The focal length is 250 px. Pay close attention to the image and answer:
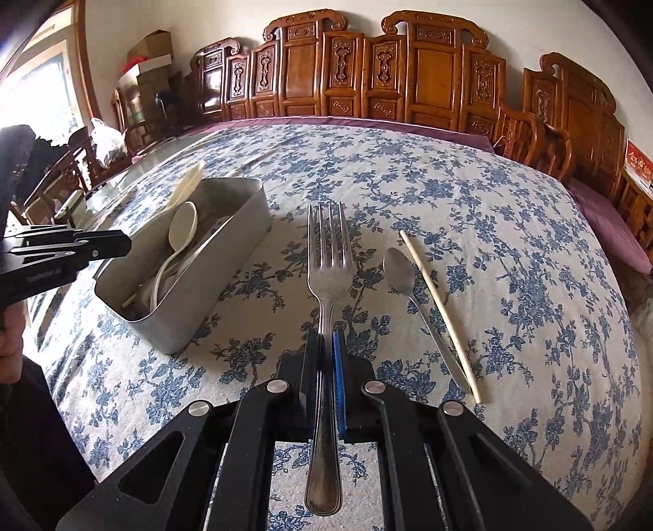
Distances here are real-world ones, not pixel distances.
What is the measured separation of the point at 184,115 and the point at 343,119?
130.9 centimetres

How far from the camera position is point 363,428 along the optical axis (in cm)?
6.5

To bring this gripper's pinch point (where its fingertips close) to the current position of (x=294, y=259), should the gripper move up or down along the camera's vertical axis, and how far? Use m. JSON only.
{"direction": "up", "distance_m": 0.053}

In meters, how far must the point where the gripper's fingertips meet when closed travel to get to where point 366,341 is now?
0.066

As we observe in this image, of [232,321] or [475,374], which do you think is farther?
[232,321]

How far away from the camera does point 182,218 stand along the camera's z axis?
0.265m

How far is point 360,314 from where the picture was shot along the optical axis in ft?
0.667

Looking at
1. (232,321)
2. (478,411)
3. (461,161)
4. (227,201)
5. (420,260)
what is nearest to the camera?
(478,411)

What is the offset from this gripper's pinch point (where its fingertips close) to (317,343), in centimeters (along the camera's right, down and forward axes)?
(-0.4, -0.6, -1.9)

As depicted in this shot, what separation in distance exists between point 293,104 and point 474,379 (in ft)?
4.807

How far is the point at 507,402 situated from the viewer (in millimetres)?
135

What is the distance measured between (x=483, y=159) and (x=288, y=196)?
1.433 ft

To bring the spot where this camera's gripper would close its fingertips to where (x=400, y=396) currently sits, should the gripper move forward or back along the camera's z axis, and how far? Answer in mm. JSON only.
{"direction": "back", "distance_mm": 56}

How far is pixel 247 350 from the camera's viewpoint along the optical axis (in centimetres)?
18.7

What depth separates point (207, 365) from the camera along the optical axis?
0.178 m

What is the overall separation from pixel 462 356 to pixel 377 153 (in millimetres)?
396

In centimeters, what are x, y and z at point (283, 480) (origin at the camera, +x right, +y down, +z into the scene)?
(-2.7, 13.0, 12.0)

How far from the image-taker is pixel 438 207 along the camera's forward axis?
30.1 centimetres

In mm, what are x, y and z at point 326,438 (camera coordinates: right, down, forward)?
(1, 62, 83)

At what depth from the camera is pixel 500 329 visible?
178 mm

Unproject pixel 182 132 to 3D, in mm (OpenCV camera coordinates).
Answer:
(-1011, -1014, 1357)

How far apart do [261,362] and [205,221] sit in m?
0.222

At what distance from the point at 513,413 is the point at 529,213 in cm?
31.9

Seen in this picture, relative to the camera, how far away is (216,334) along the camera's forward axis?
0.649 feet

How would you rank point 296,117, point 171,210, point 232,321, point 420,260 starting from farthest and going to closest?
point 296,117
point 171,210
point 420,260
point 232,321

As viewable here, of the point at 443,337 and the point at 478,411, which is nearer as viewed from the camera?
the point at 478,411

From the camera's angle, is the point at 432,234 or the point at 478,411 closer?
the point at 478,411
